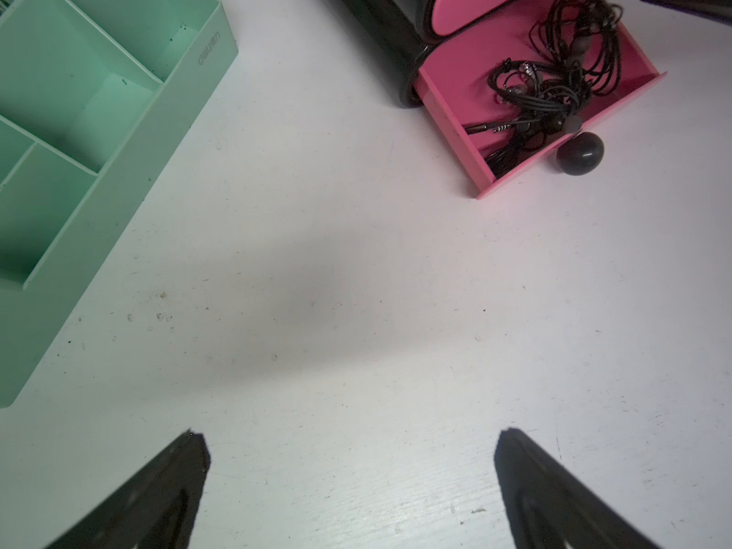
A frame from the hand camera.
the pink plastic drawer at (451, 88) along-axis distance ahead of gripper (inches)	9.7
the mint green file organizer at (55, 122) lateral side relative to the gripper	left
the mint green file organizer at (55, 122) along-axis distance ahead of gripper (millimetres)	184
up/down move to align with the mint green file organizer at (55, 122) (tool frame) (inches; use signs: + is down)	-3.0
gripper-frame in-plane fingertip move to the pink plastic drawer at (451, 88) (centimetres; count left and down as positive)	-8.7, -10.0
